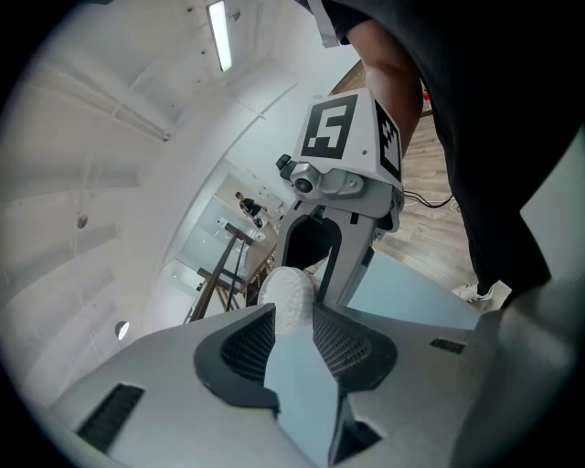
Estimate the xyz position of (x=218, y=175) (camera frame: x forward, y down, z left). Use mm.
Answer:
(3620, -1768, 2180)

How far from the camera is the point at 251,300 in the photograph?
9.891 feet

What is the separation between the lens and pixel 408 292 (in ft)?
0.86

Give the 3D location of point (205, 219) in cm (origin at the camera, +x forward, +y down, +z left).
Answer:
(413.6, -52.4, 287.0)

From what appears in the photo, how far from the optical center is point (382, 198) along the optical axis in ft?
0.33

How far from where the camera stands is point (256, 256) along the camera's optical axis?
1.35 metres

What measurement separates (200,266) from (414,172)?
5956mm

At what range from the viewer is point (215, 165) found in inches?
91.94

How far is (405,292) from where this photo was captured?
0.877 feet

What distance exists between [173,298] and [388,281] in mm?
4688

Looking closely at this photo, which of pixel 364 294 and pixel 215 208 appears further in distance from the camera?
pixel 215 208

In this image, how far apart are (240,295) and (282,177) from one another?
2970 mm

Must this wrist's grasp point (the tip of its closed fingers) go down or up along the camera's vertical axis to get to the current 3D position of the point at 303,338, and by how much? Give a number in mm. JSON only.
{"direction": "down", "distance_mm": 253}

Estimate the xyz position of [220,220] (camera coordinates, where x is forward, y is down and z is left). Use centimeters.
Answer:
(272.0, -31.4, 149.8)

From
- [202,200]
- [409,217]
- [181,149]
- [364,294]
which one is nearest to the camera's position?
[364,294]

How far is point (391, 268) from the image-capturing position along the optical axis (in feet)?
1.08

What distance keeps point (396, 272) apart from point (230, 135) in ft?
10.41

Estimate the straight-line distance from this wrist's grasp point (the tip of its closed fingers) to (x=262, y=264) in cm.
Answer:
105.8

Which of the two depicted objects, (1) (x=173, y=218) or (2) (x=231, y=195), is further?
(2) (x=231, y=195)

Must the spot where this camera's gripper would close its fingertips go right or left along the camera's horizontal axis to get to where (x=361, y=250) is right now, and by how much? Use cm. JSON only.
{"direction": "right", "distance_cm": 4.9}

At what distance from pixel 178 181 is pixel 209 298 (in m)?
2.59

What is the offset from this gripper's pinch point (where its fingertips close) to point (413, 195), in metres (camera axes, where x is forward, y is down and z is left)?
(1.033, -0.479, -1.269)

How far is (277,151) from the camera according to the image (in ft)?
8.59

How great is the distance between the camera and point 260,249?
1374 millimetres

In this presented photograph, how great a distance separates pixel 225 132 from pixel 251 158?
74.7 cm

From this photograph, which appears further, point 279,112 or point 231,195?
point 231,195

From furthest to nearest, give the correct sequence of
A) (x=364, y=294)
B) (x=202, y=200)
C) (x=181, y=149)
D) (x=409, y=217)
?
(x=202, y=200) → (x=181, y=149) → (x=409, y=217) → (x=364, y=294)
